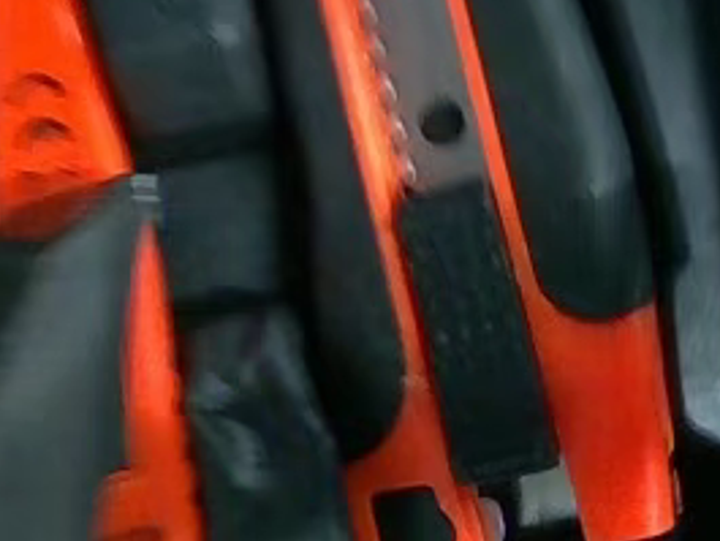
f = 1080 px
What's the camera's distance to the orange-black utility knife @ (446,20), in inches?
4.5
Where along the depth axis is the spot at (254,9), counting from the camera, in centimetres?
11.5
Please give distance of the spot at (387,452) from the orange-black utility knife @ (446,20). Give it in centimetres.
4.7
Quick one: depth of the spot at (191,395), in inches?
4.5
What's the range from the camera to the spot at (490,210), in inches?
4.5
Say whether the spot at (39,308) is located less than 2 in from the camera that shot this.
no
